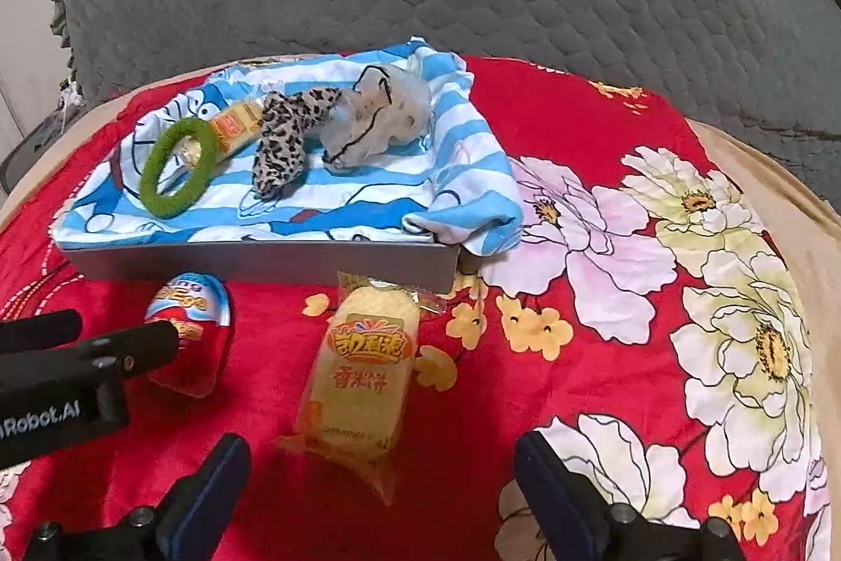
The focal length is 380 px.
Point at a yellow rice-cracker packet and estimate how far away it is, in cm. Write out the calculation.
Position in the image: (352, 405)
Edge pixels: (311, 375), (405, 397)
Size in the image = √((405 − 311)² + (397 − 375)²) = 97 px
True size ≈ 4.0 cm
Distance from the camera = focal length × true size / size in the image = 380 × 4.0 / 97 = 15.7 cm
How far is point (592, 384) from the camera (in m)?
0.154
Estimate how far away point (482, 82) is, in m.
0.331
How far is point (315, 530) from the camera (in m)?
0.141
